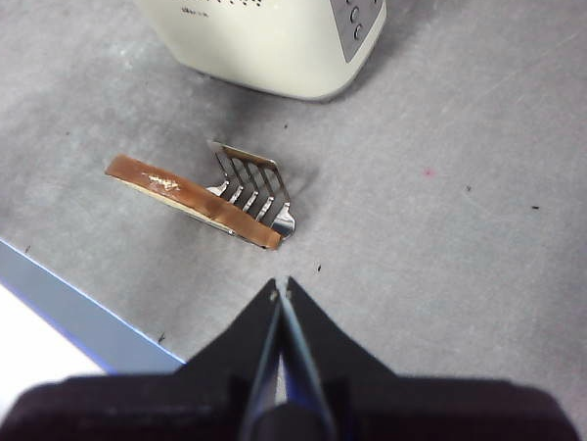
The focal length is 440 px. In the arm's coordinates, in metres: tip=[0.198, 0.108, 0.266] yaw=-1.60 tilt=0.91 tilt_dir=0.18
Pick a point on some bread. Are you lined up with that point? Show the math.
Bread: at (188, 196)
Where the gripper would land, going straight down: (365, 401)
Offset right in the image ≈ -0.099 m
Offset up in the image ≈ 0.118 m
Image right, in the arm's axes = (cos(yaw), sin(yaw)) = (cos(-1.60), sin(-1.60)) = (-0.029, -1.000)
Image up, in the arm's axes = (-sin(yaw), cos(yaw)) = (1.000, -0.029)
Move = offset right × image right + offset up × image up = -0.099 × (-0.029, -1.000) + 0.118 × (1.000, -0.029) = (0.121, 0.096) m
Goal = tip + move = (0.198, 0.108) + (0.121, 0.096) = (0.319, 0.204) m
Length of the move = √(0.121² + 0.096²) = 0.154 m
Lined up (within 0.02 m)? 0.154 ≥ 0.02, so no
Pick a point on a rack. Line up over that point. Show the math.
Rack: at (255, 191)
Where the gripper would land, going straight down: (365, 401)
Offset right in the image ≈ -0.094 m
Offset up in the image ≈ 0.194 m
Image right, in the arm's axes = (cos(yaw), sin(yaw)) = (cos(-1.60), sin(-1.60)) = (-0.029, -1.000)
Image up, in the arm's axes = (-sin(yaw), cos(yaw)) = (1.000, -0.029)
Move = offset right × image right + offset up × image up = -0.094 × (-0.029, -1.000) + 0.194 × (1.000, -0.029) = (0.197, 0.088) m
Goal = tip + move = (0.198, 0.108) + (0.197, 0.088) = (0.395, 0.196) m
Length of the move = √(0.197² + 0.088²) = 0.216 m
Lined up to begin with (within 0.02 m)? 0.216 ≥ 0.02, so no
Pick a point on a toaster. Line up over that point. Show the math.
Toaster: at (255, 24)
Where the gripper would land, going straight down: (365, 401)
Offset right in the image ≈ -0.058 m
Offset up in the image ≈ 0.283 m
Image right, in the arm's axes = (cos(yaw), sin(yaw)) = (cos(-1.60), sin(-1.60)) = (-0.029, -1.000)
Image up, in the arm's axes = (-sin(yaw), cos(yaw)) = (1.000, -0.029)
Move = offset right × image right + offset up × image up = -0.058 × (-0.029, -1.000) + 0.283 × (1.000, -0.029) = (0.285, 0.050) m
Goal = tip + move = (0.198, 0.108) + (0.285, 0.050) = (0.483, 0.158) m
Length of the move = √(0.285² + 0.050²) = 0.289 m
Lined up to begin with (within 0.02 m)? 0.289 ≥ 0.02, so no
